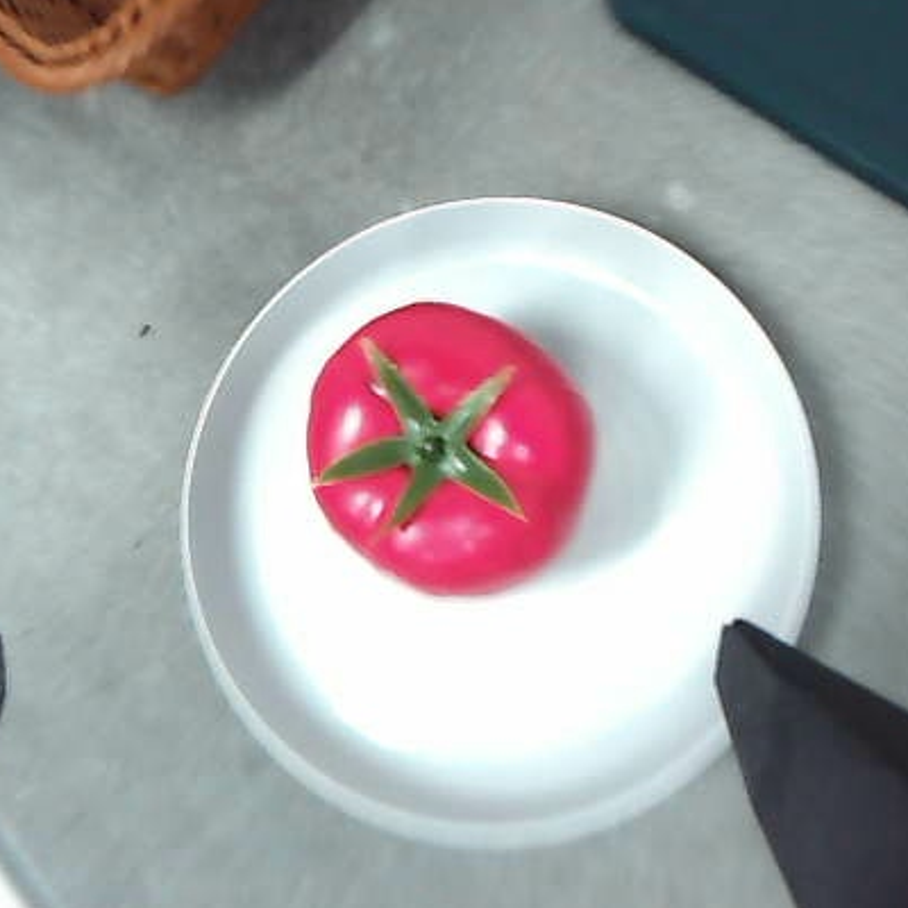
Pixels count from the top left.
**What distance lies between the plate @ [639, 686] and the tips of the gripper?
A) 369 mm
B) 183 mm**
B) 183 mm

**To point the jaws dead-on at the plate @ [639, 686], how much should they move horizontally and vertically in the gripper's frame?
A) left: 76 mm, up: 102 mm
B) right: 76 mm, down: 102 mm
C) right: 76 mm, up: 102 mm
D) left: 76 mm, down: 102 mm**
B) right: 76 mm, down: 102 mm

